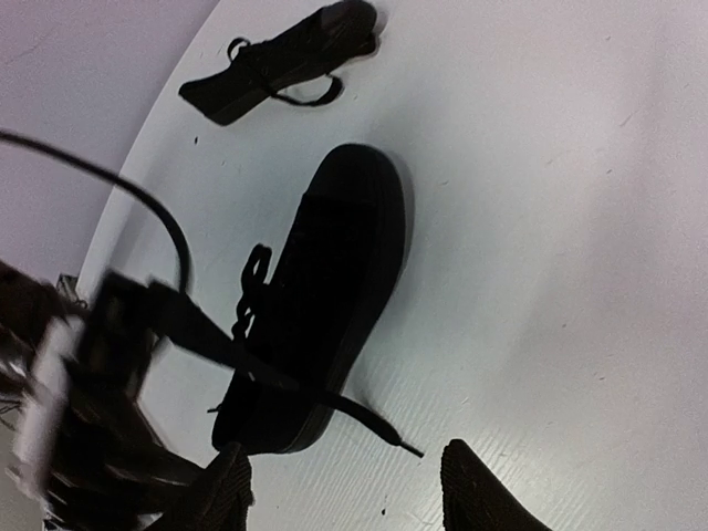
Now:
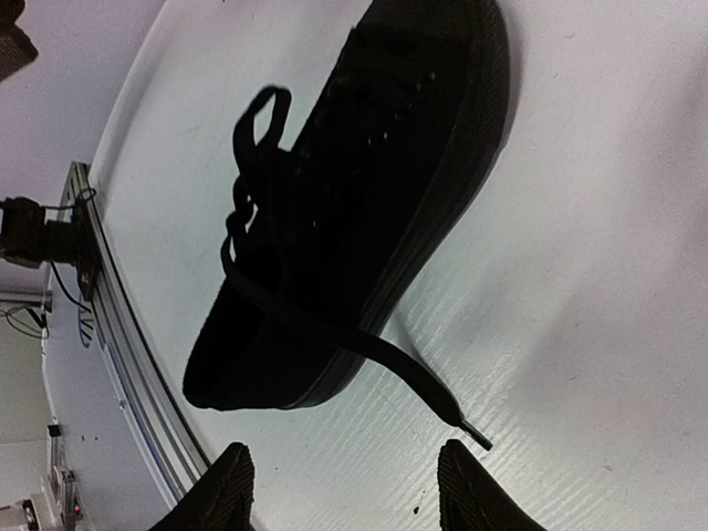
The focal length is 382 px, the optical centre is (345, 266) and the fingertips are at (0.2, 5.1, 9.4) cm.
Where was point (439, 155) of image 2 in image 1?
[363, 278]
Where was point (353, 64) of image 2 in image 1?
[306, 223]
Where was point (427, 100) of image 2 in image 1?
[353, 246]
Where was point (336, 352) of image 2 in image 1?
[313, 406]
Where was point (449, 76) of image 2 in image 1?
[365, 230]
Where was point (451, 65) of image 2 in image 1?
[366, 222]
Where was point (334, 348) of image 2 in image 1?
[312, 403]
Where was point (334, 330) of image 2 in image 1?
[311, 392]
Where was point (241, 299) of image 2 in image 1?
[249, 379]
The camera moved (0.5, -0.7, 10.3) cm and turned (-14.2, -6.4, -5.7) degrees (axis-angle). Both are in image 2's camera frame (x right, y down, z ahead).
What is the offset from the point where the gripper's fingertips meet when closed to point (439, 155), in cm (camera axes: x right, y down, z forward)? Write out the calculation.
In image 1: (363, 278)
Lens distortion: too large to triangulate
Depth ≈ 14.7 cm
Right of the camera ≈ 3.8 cm
Down from the camera ≈ -4.5 cm
From the fingertips = (right, down, depth) - fingertips = (3.8, -4.5, 14.7) - (0.2, 5.1, 9.4) = (3.6, -9.6, 5.3) cm
Between the fingers? no
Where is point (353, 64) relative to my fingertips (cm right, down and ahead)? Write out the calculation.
In image 1: (306, 223)
Lens distortion: too large to triangulate
Depth ≈ 15.6 cm
Right of the camera ≈ 0.3 cm
Down from the camera ≈ -9.1 cm
From the fingertips = (right, down, depth) - fingertips = (0.3, -9.1, 15.6) - (0.2, 5.1, 9.4) = (0.1, -14.2, 6.2) cm
Between the fingers? no
